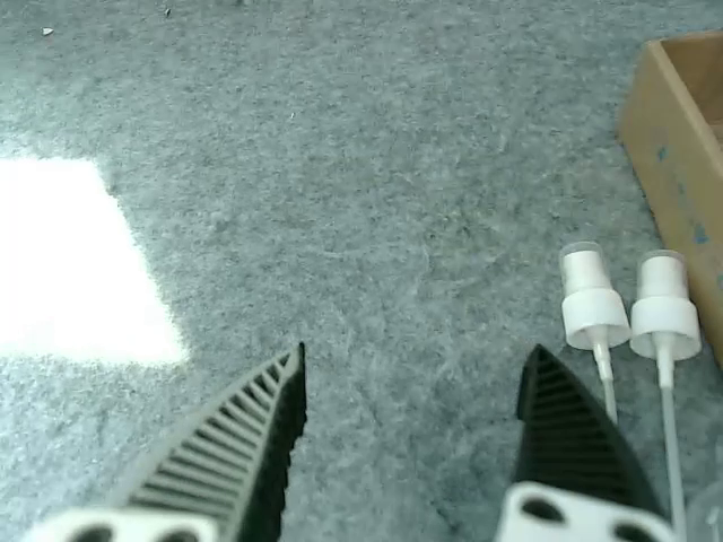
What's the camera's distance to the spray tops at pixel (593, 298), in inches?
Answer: around 8.0 in
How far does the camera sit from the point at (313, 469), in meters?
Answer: around 0.193 m
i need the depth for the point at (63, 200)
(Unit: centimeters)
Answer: around 29.0 cm
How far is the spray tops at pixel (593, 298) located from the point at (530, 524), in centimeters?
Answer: around 14.8 cm
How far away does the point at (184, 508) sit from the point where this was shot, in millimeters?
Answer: around 79 mm
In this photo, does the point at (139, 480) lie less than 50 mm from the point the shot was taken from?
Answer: no
